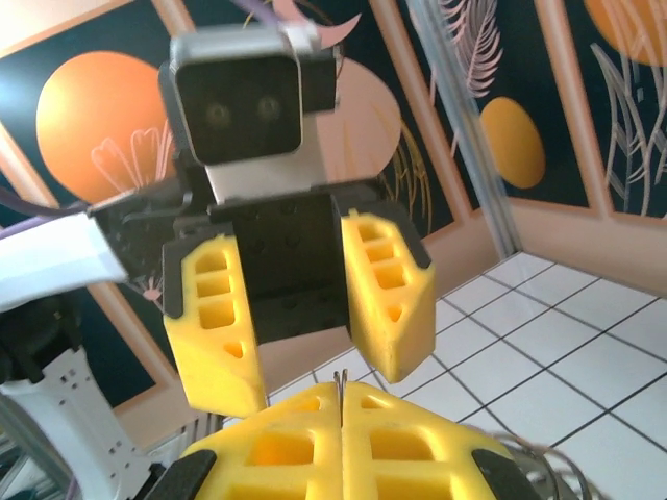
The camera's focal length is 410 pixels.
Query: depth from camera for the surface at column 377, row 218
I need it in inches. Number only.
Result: 6.3
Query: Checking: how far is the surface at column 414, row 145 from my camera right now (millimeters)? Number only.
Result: 830
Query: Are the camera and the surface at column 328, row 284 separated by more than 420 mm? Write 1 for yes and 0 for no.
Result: 0
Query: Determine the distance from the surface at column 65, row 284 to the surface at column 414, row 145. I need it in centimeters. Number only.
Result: 67.8
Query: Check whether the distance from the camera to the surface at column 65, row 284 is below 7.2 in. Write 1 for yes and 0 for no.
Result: 0
